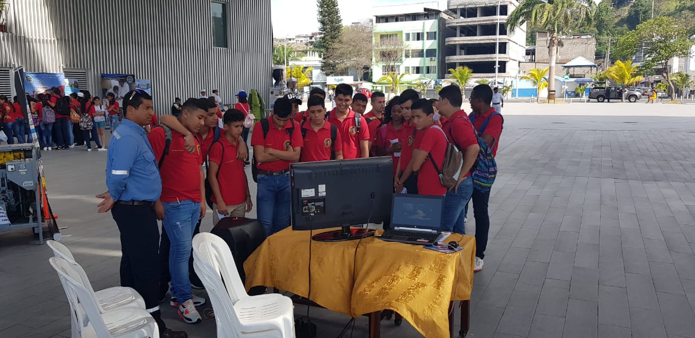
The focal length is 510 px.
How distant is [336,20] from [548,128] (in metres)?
49.7

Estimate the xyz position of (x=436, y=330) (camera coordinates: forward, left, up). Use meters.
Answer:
(2.76, -0.48, -0.86)

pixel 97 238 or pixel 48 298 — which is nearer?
pixel 48 298

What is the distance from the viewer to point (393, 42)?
62.9 metres

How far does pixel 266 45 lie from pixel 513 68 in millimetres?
48012

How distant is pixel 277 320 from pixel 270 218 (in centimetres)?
183

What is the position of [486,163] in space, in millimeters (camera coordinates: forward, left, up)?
(4691, -1273, 47)

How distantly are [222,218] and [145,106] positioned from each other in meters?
1.19

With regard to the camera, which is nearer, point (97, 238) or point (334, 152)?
point (334, 152)

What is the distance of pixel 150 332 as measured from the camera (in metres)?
2.74

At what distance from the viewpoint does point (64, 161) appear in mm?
12156

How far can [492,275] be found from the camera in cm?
473

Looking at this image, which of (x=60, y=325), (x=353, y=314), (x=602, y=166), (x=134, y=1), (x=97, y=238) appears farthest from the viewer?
(x=134, y=1)

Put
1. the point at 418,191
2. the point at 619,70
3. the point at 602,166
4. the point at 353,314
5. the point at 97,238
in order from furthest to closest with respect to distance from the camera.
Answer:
the point at 619,70 → the point at 602,166 → the point at 97,238 → the point at 418,191 → the point at 353,314

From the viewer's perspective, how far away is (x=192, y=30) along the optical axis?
1953cm

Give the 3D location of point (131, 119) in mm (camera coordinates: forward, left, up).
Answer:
(3244, 1364, 310)

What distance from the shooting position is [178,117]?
12.3ft

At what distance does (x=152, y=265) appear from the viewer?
342 cm

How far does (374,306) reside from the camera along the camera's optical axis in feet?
9.53

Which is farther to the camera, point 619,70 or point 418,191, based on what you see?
point 619,70

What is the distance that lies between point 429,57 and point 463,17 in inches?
270

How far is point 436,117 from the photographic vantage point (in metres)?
5.62

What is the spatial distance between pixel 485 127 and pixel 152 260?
3.25 metres
